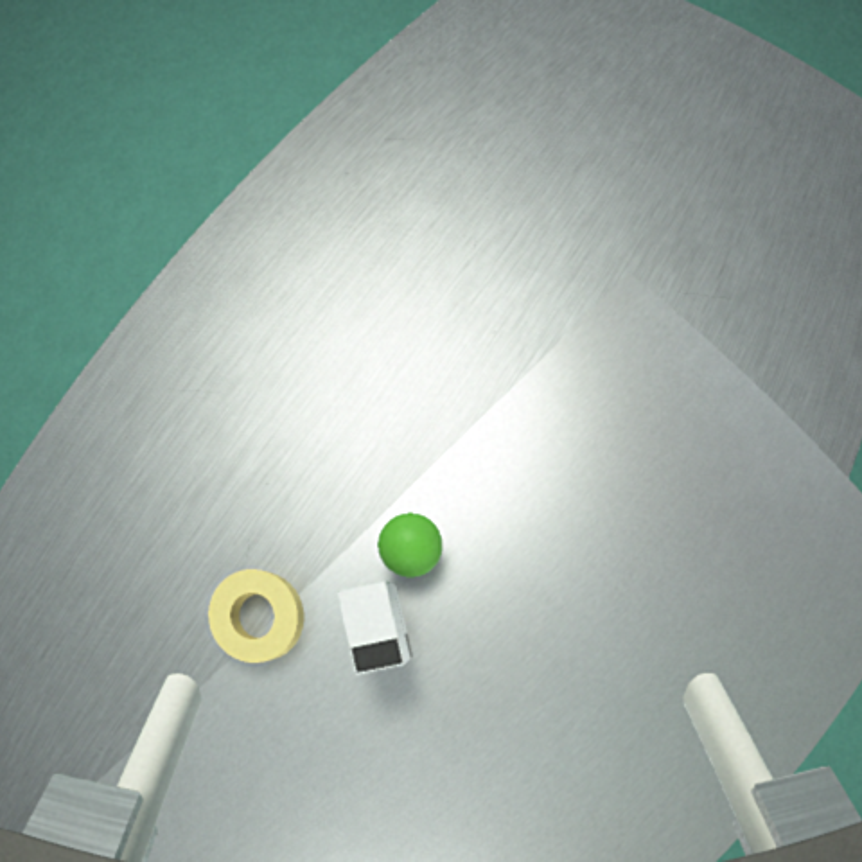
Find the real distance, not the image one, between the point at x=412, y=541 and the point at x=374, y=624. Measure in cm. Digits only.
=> 6
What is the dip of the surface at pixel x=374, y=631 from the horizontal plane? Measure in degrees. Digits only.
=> 0
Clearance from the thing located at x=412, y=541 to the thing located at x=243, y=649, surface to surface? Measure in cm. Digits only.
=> 6
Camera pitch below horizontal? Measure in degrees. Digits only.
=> 73
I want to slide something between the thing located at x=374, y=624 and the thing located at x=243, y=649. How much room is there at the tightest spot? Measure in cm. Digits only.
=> 4
